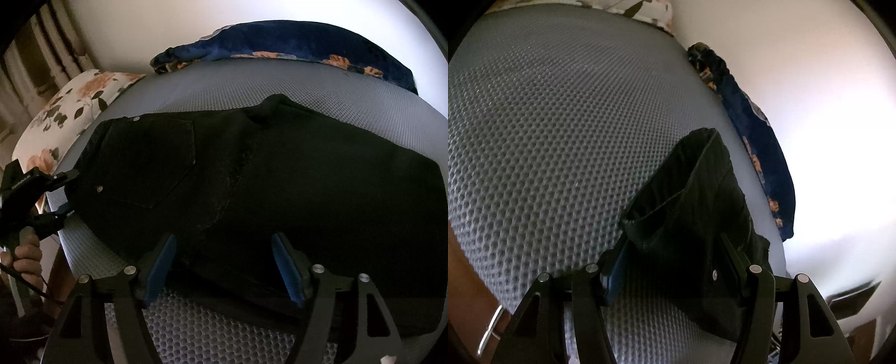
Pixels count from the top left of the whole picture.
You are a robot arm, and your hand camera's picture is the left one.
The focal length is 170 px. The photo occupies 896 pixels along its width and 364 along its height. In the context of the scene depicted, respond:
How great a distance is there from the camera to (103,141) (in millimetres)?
218

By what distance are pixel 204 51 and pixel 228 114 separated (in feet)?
1.161

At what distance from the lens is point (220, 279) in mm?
108

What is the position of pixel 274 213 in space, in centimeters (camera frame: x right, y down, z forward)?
(3.8, 1.8, 12.4)

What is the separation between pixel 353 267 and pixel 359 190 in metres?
0.065

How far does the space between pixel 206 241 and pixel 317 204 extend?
0.089 metres

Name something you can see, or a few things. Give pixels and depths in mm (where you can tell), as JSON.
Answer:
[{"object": "white flowered pillow", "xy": [73, 111]}, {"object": "grey textured mattress", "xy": [308, 84], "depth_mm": 239}, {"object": "dark blue flowered blanket", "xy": [294, 47]}]

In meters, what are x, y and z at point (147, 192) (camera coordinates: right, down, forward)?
(-0.078, 0.004, 0.168)

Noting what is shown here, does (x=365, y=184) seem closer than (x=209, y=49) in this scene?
Yes

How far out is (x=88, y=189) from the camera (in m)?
0.189

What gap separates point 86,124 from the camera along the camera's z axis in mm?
421

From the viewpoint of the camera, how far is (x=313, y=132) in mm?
156

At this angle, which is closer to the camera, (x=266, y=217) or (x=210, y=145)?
(x=266, y=217)

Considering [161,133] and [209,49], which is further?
[209,49]

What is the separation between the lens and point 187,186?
0.160m

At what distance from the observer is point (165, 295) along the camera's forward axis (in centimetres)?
11.0

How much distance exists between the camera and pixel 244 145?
0.540ft

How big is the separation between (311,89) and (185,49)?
398 mm
